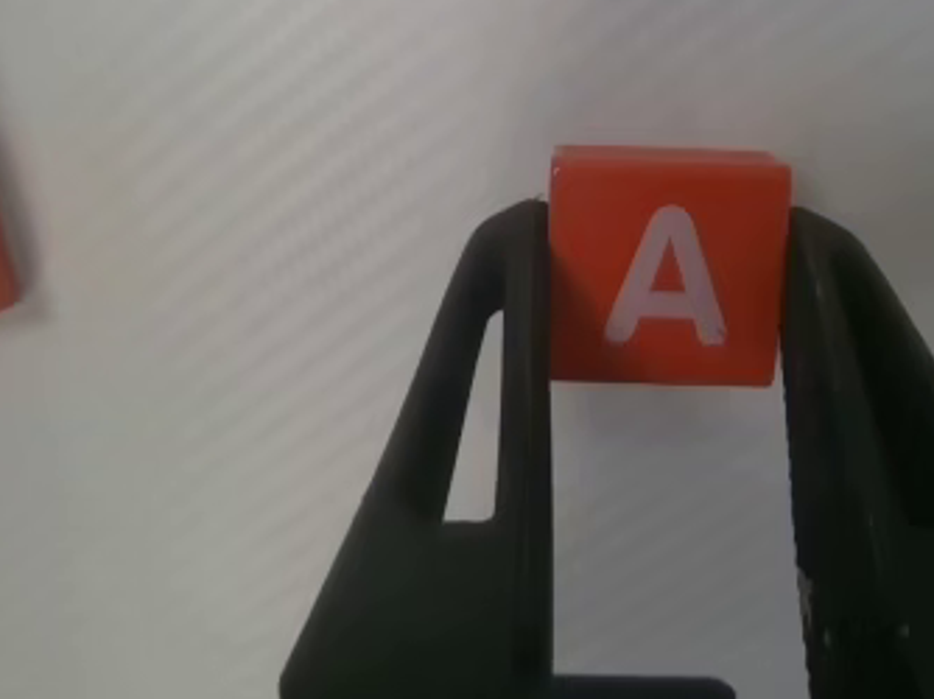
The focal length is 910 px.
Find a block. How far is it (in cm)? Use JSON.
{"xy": [666, 222], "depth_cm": 11.3}
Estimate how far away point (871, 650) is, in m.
0.073
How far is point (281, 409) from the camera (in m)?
0.140
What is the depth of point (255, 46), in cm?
12.7
